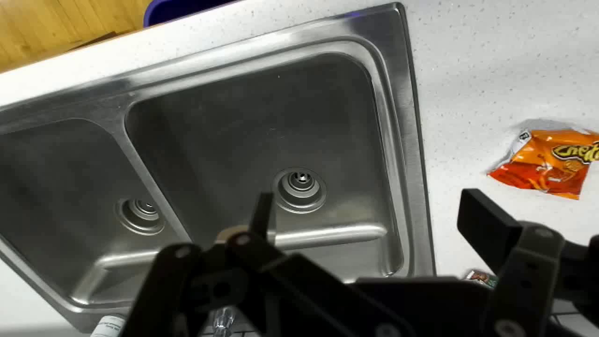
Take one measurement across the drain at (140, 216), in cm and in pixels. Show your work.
Real size ≈ 11.0 cm
Edge pixels: (116, 207), (163, 226)
Size in the image = √((163 − 116)² + (226 − 207)²) = 51 px
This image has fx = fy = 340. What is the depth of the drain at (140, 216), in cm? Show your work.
Depth = focal length × real size ÷ size in the image = 340 × 11.0 ÷ 51 = 73.3 cm
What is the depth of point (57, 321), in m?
0.86
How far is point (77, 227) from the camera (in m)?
0.81
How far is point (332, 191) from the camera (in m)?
0.68
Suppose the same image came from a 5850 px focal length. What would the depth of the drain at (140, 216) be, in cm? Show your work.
Depth = focal length × real size ÷ size in the image = 5850 × 11.0 ÷ 51 = 1261.8 cm
